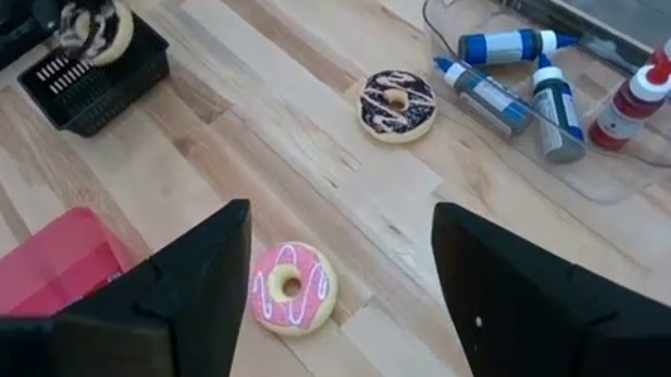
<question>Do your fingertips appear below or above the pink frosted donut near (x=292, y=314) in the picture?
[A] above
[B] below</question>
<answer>A</answer>
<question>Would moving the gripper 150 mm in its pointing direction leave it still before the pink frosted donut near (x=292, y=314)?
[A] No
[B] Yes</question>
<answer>B</answer>
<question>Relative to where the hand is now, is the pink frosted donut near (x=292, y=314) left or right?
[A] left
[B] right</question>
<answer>A</answer>
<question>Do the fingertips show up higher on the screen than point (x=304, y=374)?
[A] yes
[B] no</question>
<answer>A</answer>
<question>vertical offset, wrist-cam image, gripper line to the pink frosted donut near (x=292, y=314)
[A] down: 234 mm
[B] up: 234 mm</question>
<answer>A</answer>
